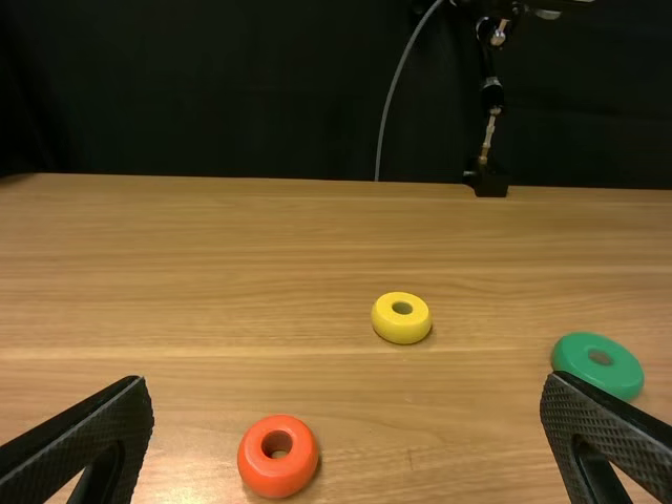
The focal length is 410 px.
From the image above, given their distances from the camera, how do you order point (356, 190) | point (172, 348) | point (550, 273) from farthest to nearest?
1. point (356, 190)
2. point (550, 273)
3. point (172, 348)

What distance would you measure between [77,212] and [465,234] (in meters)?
0.46

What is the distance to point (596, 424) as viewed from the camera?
65mm

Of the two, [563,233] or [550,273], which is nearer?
[550,273]

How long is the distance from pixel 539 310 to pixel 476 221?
0.18 m

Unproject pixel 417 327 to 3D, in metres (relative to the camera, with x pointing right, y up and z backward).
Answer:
(0.059, -0.059, -0.313)

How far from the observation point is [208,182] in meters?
0.58

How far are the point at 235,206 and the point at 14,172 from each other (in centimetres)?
33.6

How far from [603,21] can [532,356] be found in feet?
1.98

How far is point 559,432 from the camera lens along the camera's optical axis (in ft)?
0.24

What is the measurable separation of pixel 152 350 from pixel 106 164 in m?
0.50

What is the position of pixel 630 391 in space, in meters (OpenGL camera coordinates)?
(0.193, -0.094, -0.270)

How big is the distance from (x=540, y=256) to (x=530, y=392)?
0.21m

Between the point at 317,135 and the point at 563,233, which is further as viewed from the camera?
the point at 317,135

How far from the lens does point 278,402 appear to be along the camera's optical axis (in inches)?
10.46

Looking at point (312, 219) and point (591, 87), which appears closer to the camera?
point (312, 219)

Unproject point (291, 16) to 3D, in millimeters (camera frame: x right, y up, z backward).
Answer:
(-69, 338, -589)

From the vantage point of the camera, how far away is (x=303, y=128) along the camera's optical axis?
0.68 metres

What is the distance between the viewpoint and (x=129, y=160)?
26.63 inches

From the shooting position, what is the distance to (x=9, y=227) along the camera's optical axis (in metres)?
0.44

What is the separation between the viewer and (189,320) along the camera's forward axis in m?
0.33

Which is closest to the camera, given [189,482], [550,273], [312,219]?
[189,482]

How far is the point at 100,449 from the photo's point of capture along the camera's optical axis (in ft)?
0.21
